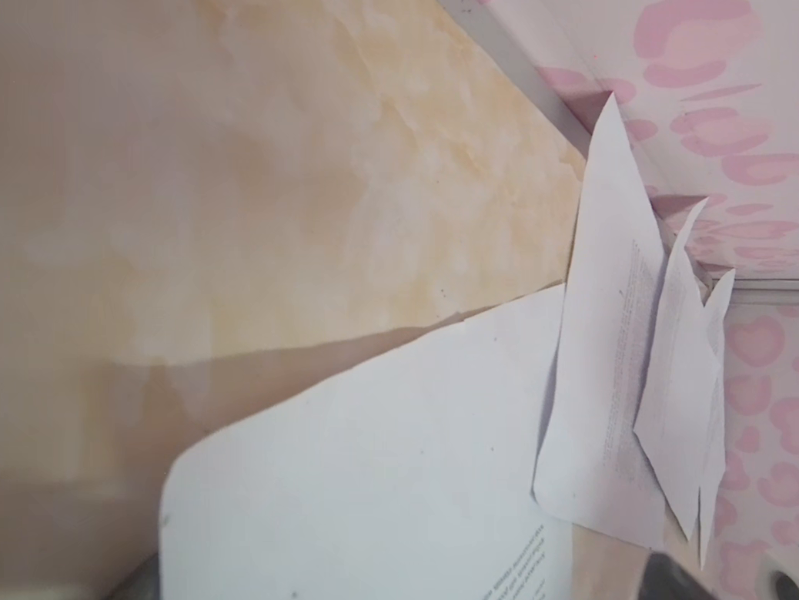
Is nudging the printed page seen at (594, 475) to the right in the camera frame the way to close the gap between it and the gripper? -> No
If the printed page were pushed a little toward the right edge of the frame, would it get farther from the centre? -> Yes
